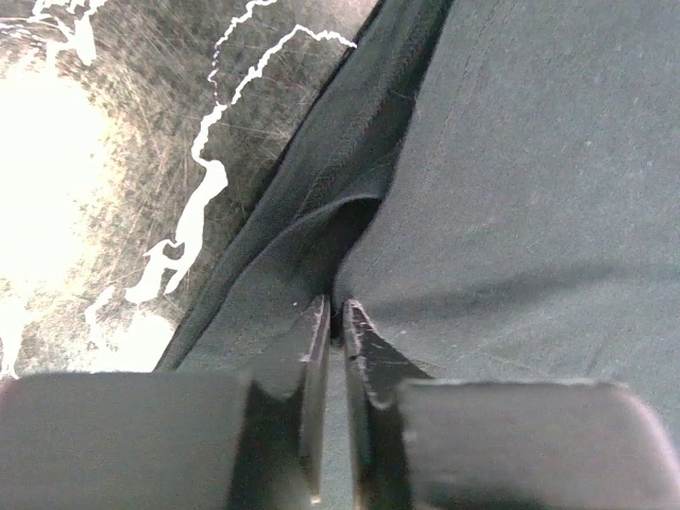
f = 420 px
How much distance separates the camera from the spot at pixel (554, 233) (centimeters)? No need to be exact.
19 cm.

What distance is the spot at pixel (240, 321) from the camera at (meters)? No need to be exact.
0.15 m.

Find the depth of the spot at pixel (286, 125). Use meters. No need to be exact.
0.13 m.

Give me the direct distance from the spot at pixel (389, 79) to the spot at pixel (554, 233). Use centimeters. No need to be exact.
10 cm.

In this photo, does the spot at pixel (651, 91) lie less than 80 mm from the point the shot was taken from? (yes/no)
No.

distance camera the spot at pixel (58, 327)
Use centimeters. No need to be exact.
13 cm.

